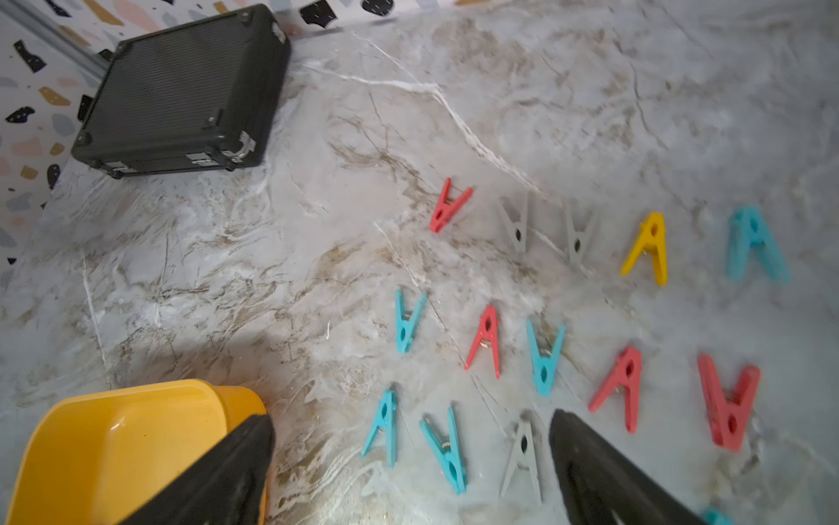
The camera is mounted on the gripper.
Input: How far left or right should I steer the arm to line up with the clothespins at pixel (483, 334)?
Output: Looks like 5.8 cm to the right.
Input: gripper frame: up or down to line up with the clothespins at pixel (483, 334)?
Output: Move the gripper down.
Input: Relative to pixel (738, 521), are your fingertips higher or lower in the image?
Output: In the image, the fingertips appear higher than pixel (738, 521).
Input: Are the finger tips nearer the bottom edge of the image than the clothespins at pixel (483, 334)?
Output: Yes.
